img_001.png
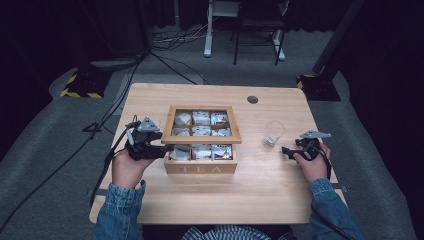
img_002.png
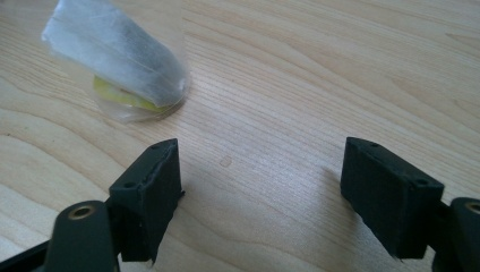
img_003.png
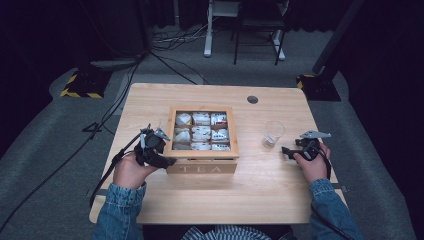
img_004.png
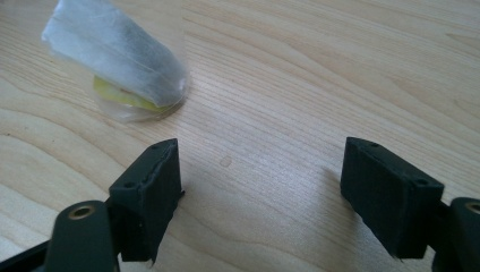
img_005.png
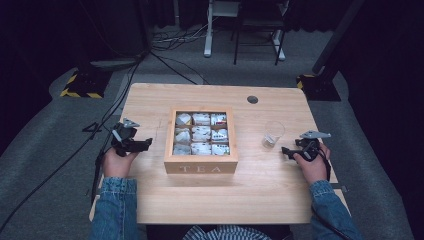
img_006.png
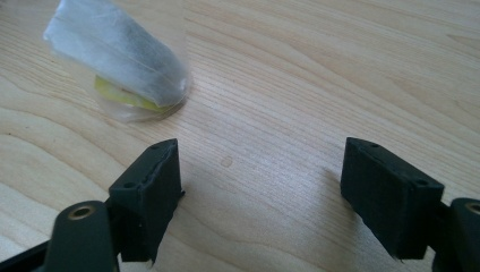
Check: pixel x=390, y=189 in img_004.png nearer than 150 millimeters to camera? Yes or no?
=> Yes
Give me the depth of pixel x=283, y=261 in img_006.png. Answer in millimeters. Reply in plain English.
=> It's 93 millimeters away.
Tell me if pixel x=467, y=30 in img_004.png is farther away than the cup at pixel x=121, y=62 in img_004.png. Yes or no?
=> Yes
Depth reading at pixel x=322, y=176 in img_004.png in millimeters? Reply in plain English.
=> I'd say 110 millimeters.
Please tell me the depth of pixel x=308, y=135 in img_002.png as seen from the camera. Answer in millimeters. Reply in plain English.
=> It's roughly 120 millimeters from the lens.
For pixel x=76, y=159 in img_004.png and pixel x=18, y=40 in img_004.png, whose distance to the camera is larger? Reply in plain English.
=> Pixel x=18, y=40 in img_004.png is further away.
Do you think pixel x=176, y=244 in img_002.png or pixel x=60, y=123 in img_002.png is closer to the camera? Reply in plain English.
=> The closer one is pixel x=176, y=244 in img_002.png.
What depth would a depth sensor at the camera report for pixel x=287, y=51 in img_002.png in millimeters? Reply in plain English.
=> 150 millimeters, roughly.
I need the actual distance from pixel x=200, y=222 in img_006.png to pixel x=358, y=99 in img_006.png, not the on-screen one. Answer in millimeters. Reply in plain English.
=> Approximately 103 millimeters.
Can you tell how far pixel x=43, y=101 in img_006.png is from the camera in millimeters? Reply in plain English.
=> It's about 130 millimeters away.
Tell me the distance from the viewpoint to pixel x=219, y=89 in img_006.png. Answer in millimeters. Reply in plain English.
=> Looks like 134 millimeters.
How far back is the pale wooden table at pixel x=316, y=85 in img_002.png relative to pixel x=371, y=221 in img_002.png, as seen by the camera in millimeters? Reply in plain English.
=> 61 millimeters.
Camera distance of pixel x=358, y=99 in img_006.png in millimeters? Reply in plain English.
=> It's about 132 millimeters away.
